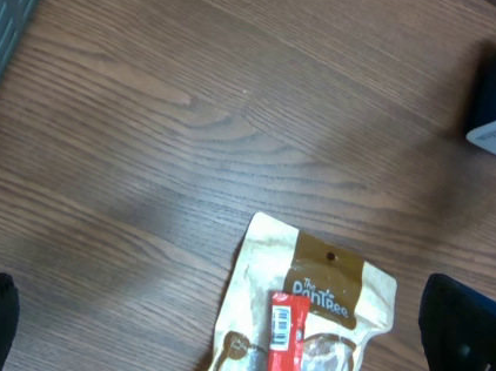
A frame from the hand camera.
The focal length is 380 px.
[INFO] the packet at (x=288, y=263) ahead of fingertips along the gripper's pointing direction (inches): 7
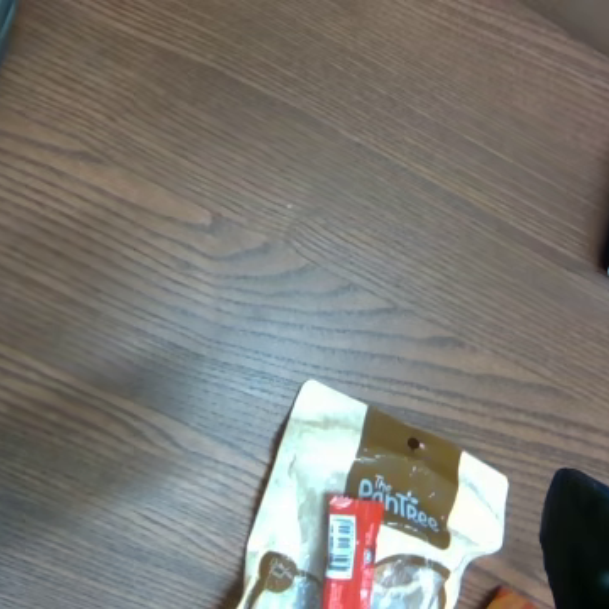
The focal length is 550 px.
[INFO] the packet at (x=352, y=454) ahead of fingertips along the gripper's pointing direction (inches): 7
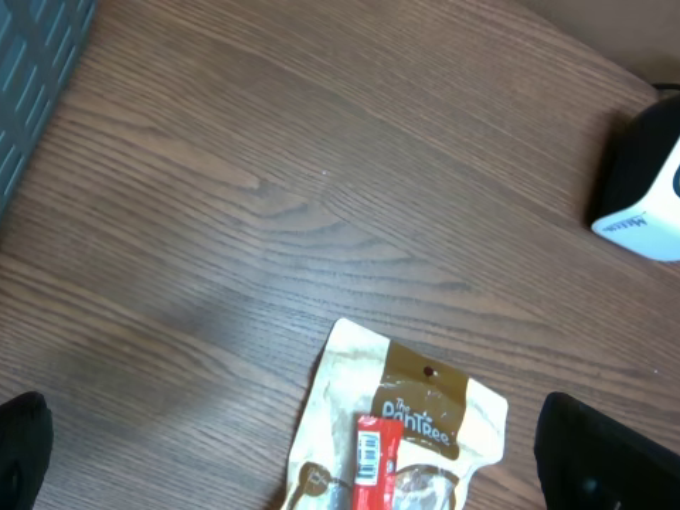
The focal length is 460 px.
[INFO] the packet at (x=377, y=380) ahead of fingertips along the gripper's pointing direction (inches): 7
